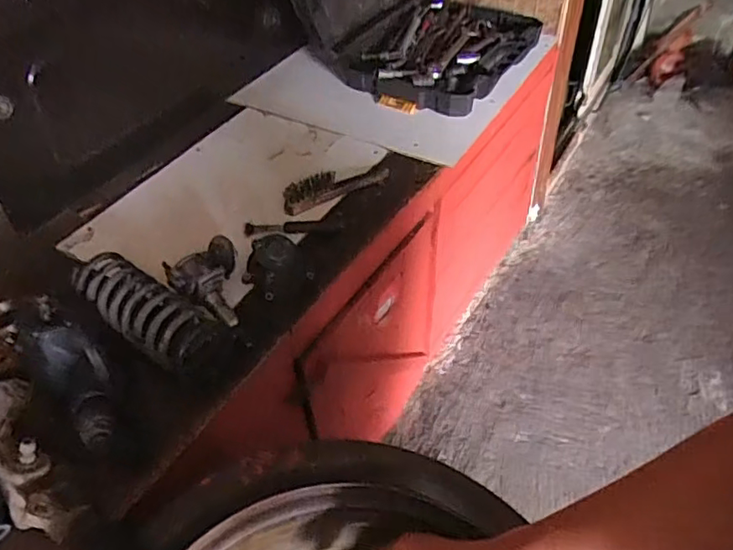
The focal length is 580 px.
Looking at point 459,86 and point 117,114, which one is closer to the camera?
point 117,114

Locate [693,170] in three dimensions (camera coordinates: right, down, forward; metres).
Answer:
(1.159, -0.374, 2.086)

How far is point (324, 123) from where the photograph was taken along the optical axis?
3.991 ft

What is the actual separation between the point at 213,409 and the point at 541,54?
3.531 feet

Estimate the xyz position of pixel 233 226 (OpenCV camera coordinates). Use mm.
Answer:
(-239, -88, 1024)

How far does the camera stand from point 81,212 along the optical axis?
98.9 centimetres

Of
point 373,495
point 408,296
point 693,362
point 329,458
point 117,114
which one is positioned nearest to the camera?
point 373,495

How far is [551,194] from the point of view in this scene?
196.8 cm

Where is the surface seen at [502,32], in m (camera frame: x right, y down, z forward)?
(0.318, -0.568, 1.344)

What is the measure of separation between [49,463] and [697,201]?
6.718ft

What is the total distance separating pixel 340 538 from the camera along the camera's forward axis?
0.550 m

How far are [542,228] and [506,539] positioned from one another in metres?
1.522

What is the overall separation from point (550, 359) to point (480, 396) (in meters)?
0.226

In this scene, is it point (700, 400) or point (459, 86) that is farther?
point (700, 400)

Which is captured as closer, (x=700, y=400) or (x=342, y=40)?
(x=342, y=40)

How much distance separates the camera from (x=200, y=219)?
3.346 ft

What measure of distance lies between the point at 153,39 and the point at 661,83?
6.702 ft

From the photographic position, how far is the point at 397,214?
1036 mm

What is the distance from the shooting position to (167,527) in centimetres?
62.1

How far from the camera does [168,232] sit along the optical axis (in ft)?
3.266

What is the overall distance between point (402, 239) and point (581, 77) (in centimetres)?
135.4

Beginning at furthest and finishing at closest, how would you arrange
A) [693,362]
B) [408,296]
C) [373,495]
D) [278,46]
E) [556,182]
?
1. [556,182]
2. [693,362]
3. [278,46]
4. [408,296]
5. [373,495]

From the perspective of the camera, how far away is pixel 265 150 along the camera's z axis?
3.721 ft
